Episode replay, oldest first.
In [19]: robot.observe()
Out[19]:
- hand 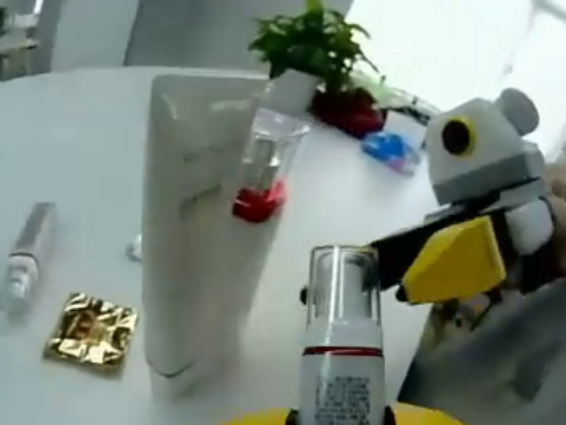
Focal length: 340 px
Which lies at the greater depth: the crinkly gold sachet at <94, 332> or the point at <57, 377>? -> The crinkly gold sachet at <94, 332>.
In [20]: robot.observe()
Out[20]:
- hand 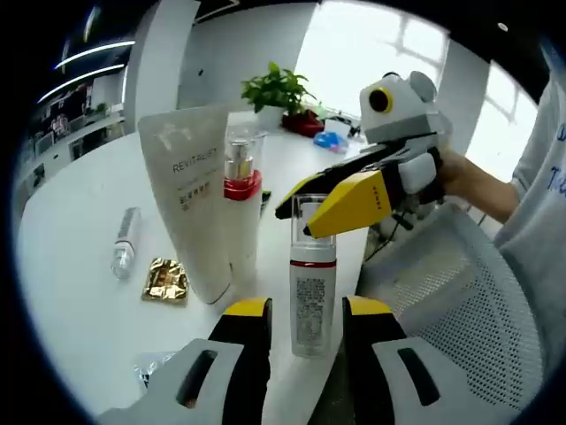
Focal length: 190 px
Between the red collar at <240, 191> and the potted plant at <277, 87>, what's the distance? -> 35.4 inches.
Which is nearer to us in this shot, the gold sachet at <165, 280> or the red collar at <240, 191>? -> The red collar.
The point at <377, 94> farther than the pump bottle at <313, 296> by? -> 1.4 inches.
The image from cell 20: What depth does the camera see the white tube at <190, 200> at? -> 3.5 inches.
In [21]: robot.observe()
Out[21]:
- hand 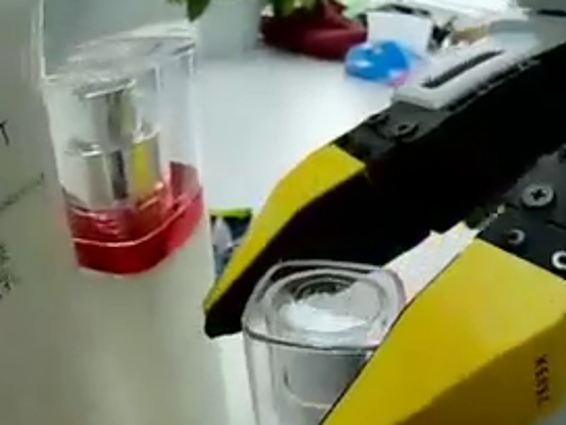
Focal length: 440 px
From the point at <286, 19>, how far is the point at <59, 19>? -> 93.1 inches.
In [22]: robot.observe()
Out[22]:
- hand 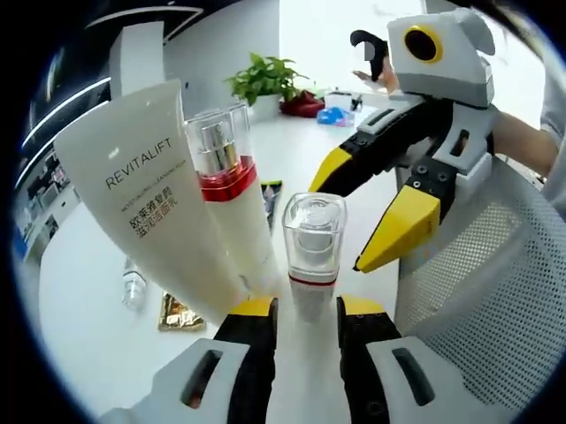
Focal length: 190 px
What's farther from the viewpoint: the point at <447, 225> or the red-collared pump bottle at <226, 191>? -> The point at <447, 225>.
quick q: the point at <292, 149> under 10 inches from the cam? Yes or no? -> No.
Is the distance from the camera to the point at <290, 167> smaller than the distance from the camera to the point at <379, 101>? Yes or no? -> Yes.
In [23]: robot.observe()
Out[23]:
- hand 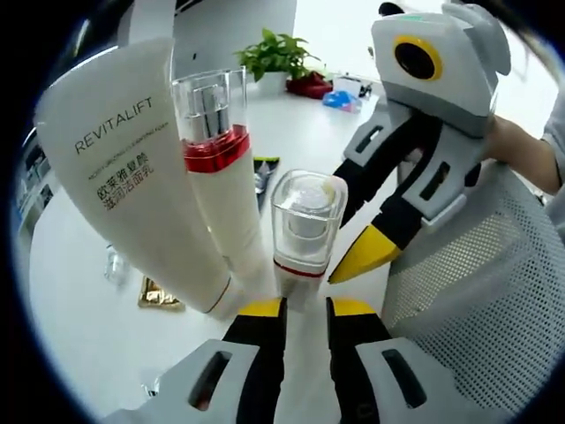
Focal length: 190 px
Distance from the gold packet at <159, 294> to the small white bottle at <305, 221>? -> 7.0 inches.
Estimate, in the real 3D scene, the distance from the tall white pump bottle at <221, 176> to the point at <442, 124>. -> 5.1 inches.
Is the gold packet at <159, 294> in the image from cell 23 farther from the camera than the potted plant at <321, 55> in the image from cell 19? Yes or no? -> No.
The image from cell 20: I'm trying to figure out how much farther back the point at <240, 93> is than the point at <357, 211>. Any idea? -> 77.0 inches.
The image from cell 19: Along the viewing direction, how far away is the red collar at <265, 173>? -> 6.7 inches.
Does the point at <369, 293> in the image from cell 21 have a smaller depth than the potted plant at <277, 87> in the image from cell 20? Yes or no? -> Yes.
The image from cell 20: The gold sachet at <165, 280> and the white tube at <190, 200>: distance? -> 6.2 inches.
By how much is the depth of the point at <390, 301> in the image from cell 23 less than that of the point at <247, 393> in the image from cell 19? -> 1.7 inches.
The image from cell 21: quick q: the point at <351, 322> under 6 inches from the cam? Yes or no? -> Yes.
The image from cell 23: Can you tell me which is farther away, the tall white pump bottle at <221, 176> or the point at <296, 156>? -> The point at <296, 156>.
